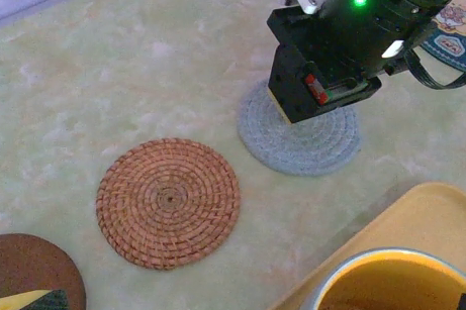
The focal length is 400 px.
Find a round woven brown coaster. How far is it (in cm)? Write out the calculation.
Location: (169, 194)
Opposite edges: (104, 234), (232, 170)
Apparent size = √((232 − 104)² + (234 − 170)²) = 143 px
Physical size ≈ 10.6 cm
Distance from the camera = focal length × physical size ÷ apparent size = 400 × 10.6 ÷ 143 = 29.7 cm
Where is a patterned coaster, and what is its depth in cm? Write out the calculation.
Location: (317, 145)
Opposite edges: (239, 116), (356, 152)
Apparent size = √((356 − 239)² + (152 − 116)²) = 122 px
Physical size ≈ 10.4 cm
Distance from the camera = focal length × physical size ÷ apparent size = 400 × 10.4 ÷ 122 = 34.1 cm
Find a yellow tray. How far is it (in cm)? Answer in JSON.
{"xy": [436, 221], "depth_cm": 30.6}
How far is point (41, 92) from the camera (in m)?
0.35
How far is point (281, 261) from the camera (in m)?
0.29
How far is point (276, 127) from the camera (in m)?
0.34
